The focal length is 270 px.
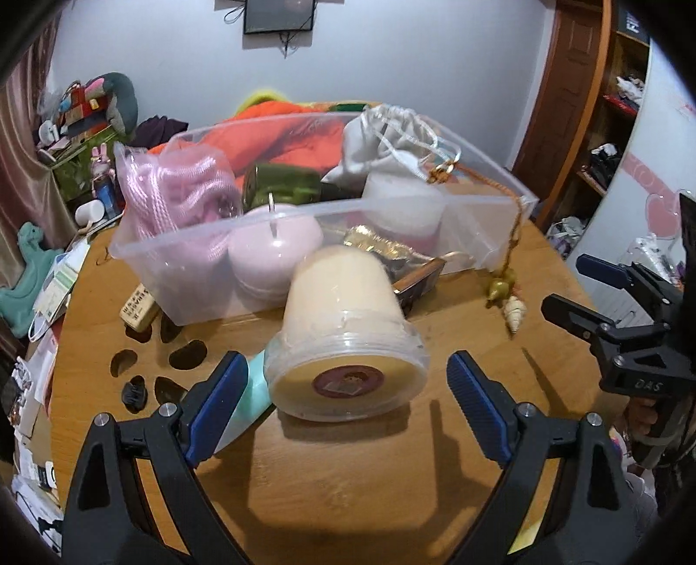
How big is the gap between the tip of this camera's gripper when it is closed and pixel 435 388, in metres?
0.058

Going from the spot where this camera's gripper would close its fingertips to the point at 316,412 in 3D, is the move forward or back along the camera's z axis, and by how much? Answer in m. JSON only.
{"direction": "back", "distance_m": 0.021}

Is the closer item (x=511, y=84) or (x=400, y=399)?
(x=400, y=399)

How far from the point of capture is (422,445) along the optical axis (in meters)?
0.118

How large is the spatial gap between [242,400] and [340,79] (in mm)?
1821

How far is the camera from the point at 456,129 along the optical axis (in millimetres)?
1775

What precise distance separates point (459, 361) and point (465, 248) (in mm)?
106

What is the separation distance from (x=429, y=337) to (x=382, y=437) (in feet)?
0.231

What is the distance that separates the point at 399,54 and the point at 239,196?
1.807 metres

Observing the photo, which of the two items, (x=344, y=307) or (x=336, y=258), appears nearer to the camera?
(x=344, y=307)

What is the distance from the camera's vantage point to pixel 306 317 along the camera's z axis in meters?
0.098

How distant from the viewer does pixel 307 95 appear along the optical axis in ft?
4.555

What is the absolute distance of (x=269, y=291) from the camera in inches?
5.90

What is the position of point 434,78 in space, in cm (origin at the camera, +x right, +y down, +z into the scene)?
(60.8, -142.3, 141.3)

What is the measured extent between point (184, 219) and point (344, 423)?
0.457 feet

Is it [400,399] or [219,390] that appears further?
[400,399]

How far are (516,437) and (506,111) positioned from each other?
2536mm

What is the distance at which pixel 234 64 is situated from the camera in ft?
3.571

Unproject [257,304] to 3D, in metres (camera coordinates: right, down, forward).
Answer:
(-0.056, 0.014, 0.156)

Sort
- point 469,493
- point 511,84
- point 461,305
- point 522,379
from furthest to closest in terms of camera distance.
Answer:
point 511,84 → point 461,305 → point 522,379 → point 469,493

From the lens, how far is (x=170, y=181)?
11.5 centimetres

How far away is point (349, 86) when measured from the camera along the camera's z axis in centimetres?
139.6

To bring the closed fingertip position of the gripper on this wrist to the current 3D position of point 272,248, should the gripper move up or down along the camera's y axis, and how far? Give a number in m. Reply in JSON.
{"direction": "up", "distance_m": 0.050}

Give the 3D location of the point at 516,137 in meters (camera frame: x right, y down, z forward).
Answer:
(1.556, -1.324, 1.844)

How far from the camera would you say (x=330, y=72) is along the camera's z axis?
1.297 meters

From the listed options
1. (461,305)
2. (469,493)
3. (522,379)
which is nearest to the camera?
(469,493)

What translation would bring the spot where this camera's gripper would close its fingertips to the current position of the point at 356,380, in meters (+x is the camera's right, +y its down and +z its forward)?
(0.003, 0.002, -0.036)
